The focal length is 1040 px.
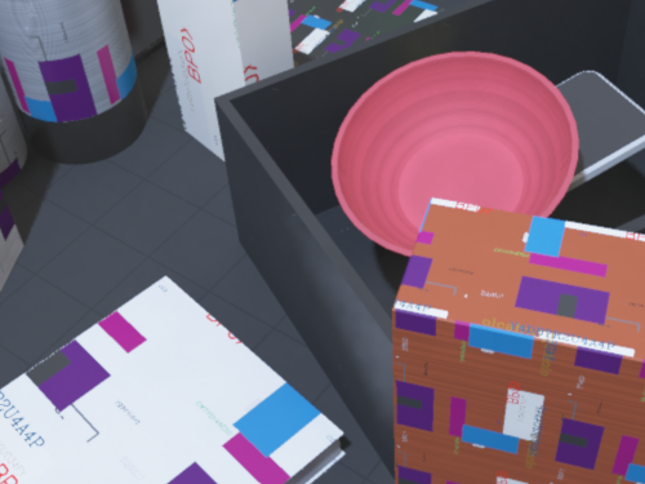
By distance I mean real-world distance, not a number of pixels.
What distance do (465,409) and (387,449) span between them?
162 mm

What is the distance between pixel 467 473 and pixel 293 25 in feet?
1.58

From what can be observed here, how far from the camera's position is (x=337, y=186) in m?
0.55

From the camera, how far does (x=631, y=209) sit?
667mm

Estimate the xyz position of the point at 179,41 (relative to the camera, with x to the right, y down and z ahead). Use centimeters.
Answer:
(-9.3, -13.0, 67.6)

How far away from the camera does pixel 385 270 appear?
64.5 centimetres

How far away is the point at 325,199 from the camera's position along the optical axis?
67.6 cm

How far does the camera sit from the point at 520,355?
0.35 m

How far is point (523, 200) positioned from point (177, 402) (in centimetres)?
21.6

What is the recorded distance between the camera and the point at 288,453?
539 millimetres

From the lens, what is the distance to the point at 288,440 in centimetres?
54.5

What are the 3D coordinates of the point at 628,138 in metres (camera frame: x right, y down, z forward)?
(0.166, -0.056, 0.569)

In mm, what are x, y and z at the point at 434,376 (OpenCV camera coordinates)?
(40, 48, 374)

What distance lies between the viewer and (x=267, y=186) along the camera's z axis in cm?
55.2

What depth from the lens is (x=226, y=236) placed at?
67.7cm
